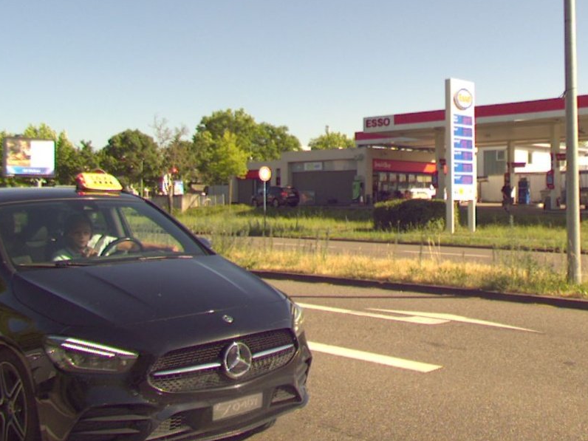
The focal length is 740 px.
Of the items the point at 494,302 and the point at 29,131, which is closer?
the point at 494,302

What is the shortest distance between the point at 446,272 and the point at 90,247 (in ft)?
19.9

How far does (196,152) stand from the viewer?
80.1 meters

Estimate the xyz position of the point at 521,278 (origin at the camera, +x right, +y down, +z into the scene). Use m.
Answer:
(3.15, 0.77, 9.95)

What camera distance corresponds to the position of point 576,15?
9478mm

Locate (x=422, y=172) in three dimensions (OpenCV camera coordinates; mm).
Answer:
(10557, -3800, 59360)

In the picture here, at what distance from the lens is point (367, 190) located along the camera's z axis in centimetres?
5433

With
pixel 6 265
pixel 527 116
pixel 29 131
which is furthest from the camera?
pixel 29 131

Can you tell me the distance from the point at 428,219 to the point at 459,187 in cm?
196

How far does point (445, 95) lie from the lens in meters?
30.5

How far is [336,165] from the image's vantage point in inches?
2239

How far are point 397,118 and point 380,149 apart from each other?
1312 cm

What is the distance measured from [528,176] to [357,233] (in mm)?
34121

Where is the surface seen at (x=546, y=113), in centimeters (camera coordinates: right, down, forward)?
(1287, -529, 3620)

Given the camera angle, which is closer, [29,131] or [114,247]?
[114,247]

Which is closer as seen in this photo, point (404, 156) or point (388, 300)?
point (388, 300)

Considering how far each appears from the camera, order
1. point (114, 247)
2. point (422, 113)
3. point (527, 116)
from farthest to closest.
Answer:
point (422, 113) → point (527, 116) → point (114, 247)

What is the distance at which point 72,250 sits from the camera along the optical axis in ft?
20.1

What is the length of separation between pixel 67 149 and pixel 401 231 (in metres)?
47.0

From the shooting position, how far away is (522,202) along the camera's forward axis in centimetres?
5072

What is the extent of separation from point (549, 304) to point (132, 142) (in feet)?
222

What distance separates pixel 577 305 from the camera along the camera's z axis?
872cm

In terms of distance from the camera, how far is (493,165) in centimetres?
6957
